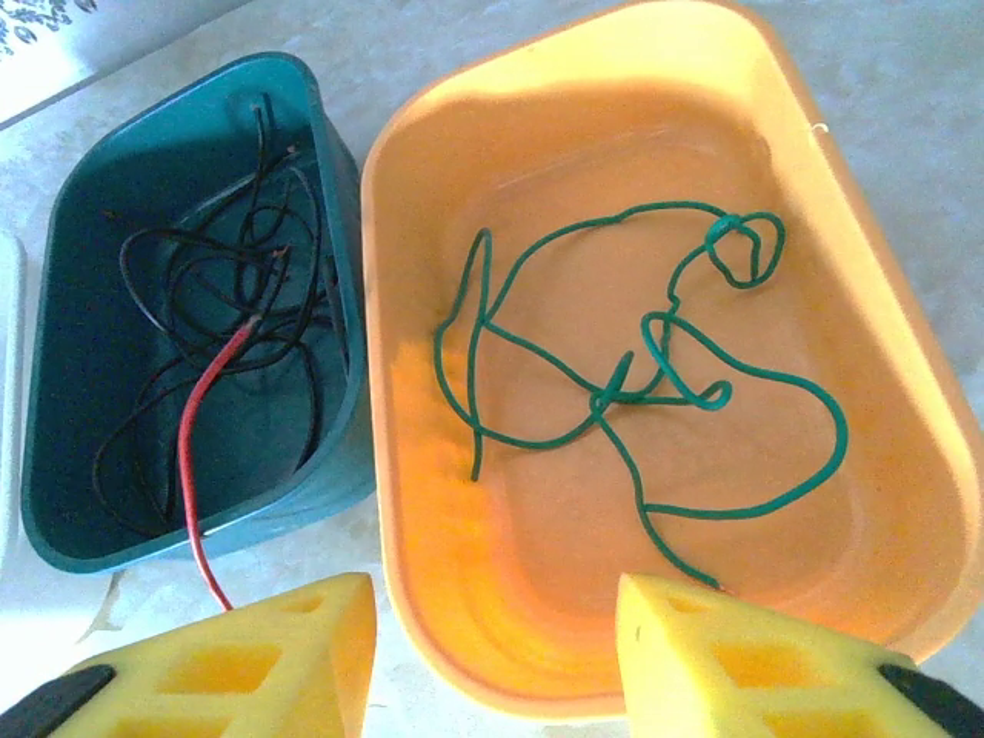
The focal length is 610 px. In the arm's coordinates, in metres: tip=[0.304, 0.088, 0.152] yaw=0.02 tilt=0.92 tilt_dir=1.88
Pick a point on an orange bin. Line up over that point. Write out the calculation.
Orange bin: pixel (378, 383)
Where the gripper would land: (630, 624)
Offset right in the picture ≈ -0.069 m
Offset up in the picture ≈ 0.077 m
Picture right, in the arm's axes = (cos(yaw), sin(yaw)) = (cos(0.02), sin(0.02)) = (1.000, 0.020)
Picture up, in the arm's axes = (-sin(yaw), cos(yaw)) = (-0.020, 1.000)
Move = offset right * picture right + offset up * picture up = -0.069 * (1.000, 0.020) + 0.077 * (-0.020, 1.000) = (-0.071, 0.076) m
Target = tip + move = (0.304, 0.088) + (-0.071, 0.076) = (0.233, 0.164) m
Length of the move = sqrt((-0.071)^2 + 0.076^2) = 0.104 m
Already lined up (within 0.02 m)? 0.104 >= 0.02, so no
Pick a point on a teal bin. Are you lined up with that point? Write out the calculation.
Teal bin: pixel (94, 168)
Where the gripper would land: (630, 624)
Offset right in the picture ≈ -0.258 m
Offset up in the picture ≈ 0.233 m
Picture right, in the arm's axes = (cos(yaw), sin(yaw)) = (cos(0.02), sin(0.02)) = (1.000, 0.020)
Picture up, in the arm's axes = (-sin(yaw), cos(yaw)) = (-0.020, 1.000)
Move = offset right * picture right + offset up * picture up = -0.258 * (1.000, 0.020) + 0.233 * (-0.020, 1.000) = (-0.263, 0.228) m
Target = tip + move = (0.304, 0.088) + (-0.263, 0.228) = (0.041, 0.316) m
Length of the move = sqrt((-0.263)^2 + 0.228^2) = 0.348 m
Lined up (within 0.02 m)? 0.348 >= 0.02, so no
